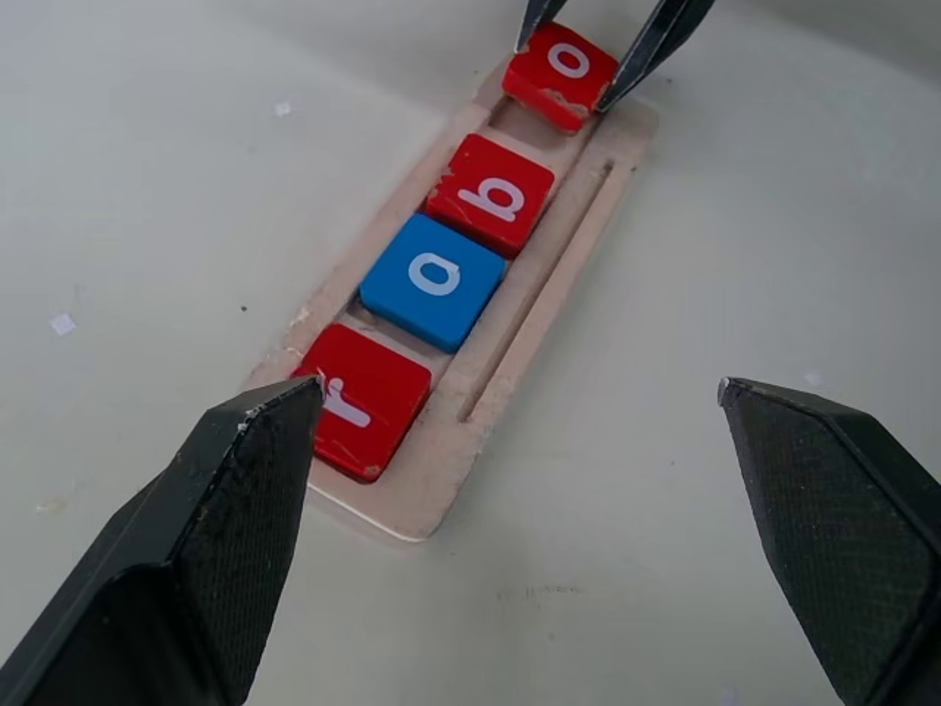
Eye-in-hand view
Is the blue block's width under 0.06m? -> yes
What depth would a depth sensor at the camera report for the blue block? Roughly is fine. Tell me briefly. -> About 0.16m.
